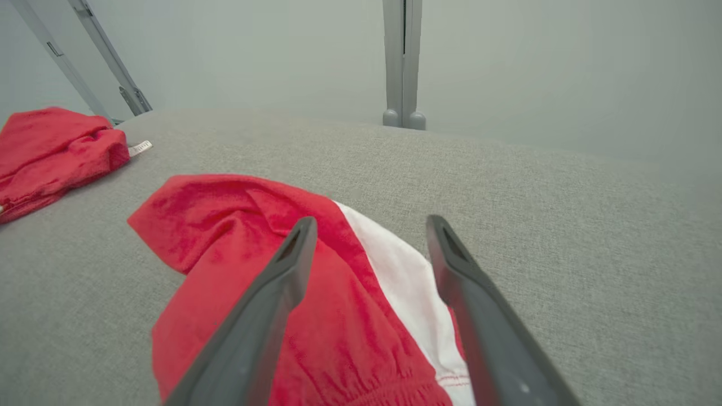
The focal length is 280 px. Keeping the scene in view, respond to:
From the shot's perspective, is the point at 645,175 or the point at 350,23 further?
the point at 350,23

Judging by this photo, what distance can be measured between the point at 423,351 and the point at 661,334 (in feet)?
0.511

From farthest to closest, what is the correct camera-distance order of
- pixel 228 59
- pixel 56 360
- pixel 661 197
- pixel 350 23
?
1. pixel 228 59
2. pixel 350 23
3. pixel 661 197
4. pixel 56 360

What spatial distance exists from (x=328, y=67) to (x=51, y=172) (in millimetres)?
532

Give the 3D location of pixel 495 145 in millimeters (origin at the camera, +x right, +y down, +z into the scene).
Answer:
(161, -69, 330)

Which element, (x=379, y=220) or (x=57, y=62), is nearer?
(x=379, y=220)

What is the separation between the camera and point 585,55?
454mm

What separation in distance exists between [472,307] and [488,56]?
0.575 m

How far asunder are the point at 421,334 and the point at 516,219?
0.469ft

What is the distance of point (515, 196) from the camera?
0.825 ft

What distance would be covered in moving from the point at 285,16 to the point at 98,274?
0.612 m

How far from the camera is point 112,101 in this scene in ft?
3.349

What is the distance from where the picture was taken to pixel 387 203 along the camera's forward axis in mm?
254

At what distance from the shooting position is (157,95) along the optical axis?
0.970 m

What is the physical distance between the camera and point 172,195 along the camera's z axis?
169mm

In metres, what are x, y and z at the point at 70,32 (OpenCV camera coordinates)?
(-0.940, -0.552, 0.832)

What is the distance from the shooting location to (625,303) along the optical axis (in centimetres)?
17.5

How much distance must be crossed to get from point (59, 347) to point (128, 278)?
6.3 centimetres

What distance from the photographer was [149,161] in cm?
34.7

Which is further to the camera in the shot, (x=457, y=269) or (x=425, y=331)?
(x=425, y=331)

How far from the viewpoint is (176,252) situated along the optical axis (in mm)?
171

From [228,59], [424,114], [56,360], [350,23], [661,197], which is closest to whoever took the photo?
[56,360]

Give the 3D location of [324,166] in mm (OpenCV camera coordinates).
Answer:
(-40, -40, 305)
